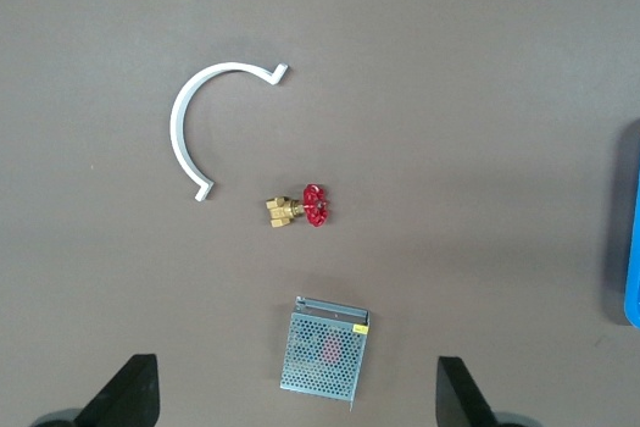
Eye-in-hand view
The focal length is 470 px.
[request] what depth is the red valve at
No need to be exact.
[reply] Roughly 22 in
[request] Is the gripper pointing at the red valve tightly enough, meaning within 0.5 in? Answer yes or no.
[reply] No
